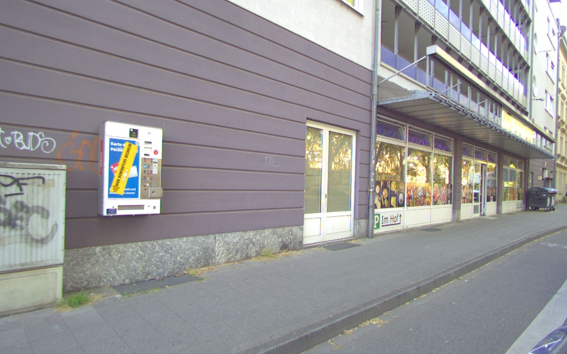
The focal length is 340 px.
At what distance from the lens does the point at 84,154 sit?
149 inches

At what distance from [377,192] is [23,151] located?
7.47m

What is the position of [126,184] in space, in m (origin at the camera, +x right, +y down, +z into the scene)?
(-1.82, 0.08, 3.85)

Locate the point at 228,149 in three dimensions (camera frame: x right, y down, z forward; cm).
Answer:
(-86, -41, 525)

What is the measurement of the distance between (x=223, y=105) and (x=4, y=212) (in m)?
3.04

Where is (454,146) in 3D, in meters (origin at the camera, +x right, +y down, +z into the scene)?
(6.28, -1.08, 12.97)

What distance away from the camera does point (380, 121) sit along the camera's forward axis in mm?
9829

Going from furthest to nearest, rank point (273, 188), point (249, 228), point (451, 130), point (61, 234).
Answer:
point (451, 130)
point (273, 188)
point (249, 228)
point (61, 234)

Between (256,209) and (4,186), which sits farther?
(256,209)

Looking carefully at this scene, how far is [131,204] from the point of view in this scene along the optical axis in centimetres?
388

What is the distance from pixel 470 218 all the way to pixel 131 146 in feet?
44.7

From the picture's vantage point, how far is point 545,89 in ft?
84.3

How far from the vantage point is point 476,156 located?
14696mm

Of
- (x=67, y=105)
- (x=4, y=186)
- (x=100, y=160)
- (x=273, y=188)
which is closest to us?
(x=4, y=186)

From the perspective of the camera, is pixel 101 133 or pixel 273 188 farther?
pixel 273 188

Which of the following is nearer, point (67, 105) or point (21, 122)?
point (21, 122)

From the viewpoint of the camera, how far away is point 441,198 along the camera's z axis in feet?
39.6

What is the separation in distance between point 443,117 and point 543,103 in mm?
20329

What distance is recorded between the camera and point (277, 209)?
6011 mm

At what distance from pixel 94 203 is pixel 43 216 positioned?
0.65 meters

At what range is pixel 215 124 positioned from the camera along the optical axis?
5087mm

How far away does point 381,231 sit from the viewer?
892cm

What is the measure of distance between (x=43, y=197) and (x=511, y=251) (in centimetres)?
936
